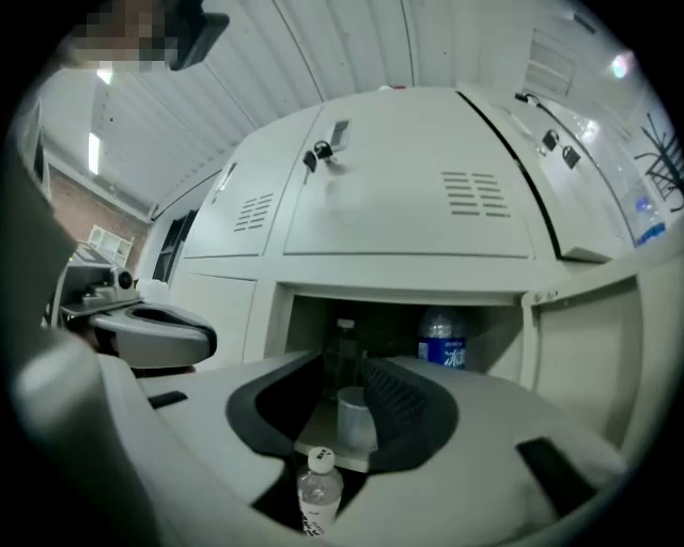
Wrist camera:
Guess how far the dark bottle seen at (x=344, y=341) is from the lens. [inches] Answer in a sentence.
The range from the camera to the dark bottle seen at (x=344, y=341) is 13.0 in.
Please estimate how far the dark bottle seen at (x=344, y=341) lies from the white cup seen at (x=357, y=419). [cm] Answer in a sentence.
Between the dark bottle seen at (x=344, y=341) and the white cup seen at (x=357, y=419), the distance is 17.4 cm.
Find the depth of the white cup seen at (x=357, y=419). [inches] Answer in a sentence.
From the lens, the white cup seen at (x=357, y=419) is about 6.4 in away.
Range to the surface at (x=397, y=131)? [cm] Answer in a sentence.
The distance from the camera to the surface at (x=397, y=131) is 18.7 cm.
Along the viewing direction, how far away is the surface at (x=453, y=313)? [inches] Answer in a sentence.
The z-distance from the camera to the surface at (x=453, y=313) is 7.2 in.
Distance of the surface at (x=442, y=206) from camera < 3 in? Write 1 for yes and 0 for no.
0
